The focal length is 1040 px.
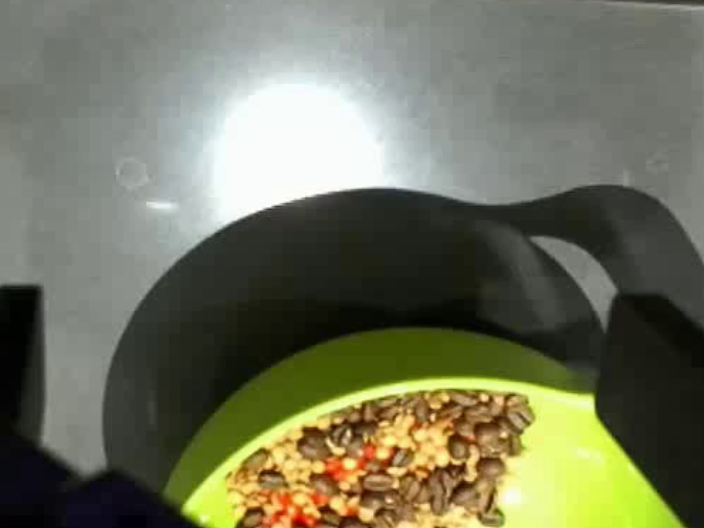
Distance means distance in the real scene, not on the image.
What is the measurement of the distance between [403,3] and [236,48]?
5.8cm

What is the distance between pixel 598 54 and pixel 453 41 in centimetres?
5.0

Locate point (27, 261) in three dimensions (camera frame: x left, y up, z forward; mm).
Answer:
(119, 0, 371)

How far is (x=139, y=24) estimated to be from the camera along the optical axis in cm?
34.5

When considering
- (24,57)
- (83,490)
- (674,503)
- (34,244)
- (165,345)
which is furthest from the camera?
(165,345)

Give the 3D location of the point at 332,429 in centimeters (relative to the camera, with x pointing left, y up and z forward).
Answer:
(0.8, -6.1, 39.5)

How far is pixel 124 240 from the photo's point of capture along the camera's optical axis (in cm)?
37.4

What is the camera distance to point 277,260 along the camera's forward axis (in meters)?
0.387

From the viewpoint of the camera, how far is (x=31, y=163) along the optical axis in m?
0.357

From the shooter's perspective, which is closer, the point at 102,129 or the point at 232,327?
the point at 102,129

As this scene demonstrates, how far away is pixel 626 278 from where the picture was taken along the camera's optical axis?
0.413 metres

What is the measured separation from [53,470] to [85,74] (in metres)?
0.268

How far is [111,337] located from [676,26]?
8.89 inches

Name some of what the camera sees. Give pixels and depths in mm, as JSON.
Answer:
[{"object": "lime-green bowl", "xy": [361, 366], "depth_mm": 335}]

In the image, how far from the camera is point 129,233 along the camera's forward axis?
373 millimetres

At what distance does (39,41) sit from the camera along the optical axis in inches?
13.43

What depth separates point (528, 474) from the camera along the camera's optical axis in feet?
1.373
